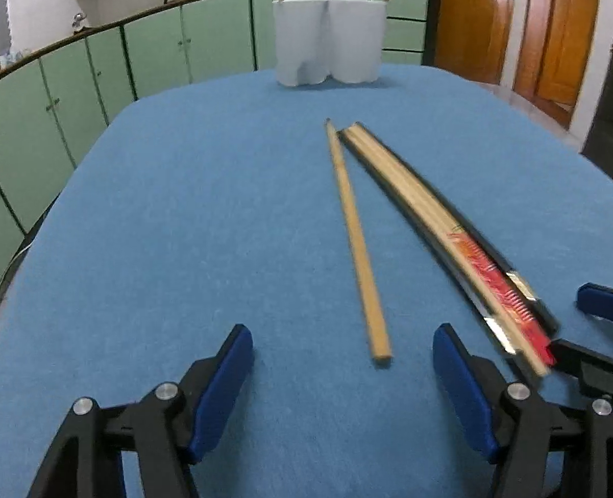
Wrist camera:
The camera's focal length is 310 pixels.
**Question:** quick check: the spot at pixel (158, 113) or the spot at pixel (219, 146) closer to cam? Tell me briefly.
**Answer:** the spot at pixel (219, 146)

**Question:** quick check: the spot at pixel (572, 412) or the spot at pixel (215, 52) closer to cam? Tell me briefly.
**Answer:** the spot at pixel (572, 412)

**Question:** quick check: the spot at pixel (540, 104) or the spot at pixel (412, 2) closer to cam? Tell me briefly.
**Answer:** the spot at pixel (412, 2)

**Question:** Compute the depth of the spot at pixel (315, 398) in camera coordinates. Tell me briefly.
**Answer:** About 10.8 centimeters.

**Question:** Please estimate how far the spot at pixel (215, 52) lies from the spot at pixel (219, 146). Tell me briefly.
**Answer:** 196.2 centimeters or so.

